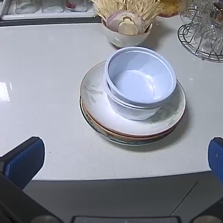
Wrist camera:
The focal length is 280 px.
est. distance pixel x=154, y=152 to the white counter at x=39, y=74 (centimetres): 28.9
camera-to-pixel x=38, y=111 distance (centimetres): 50.8
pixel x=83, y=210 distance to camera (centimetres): 48.2
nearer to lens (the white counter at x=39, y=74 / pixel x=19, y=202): pixel x=19, y=202
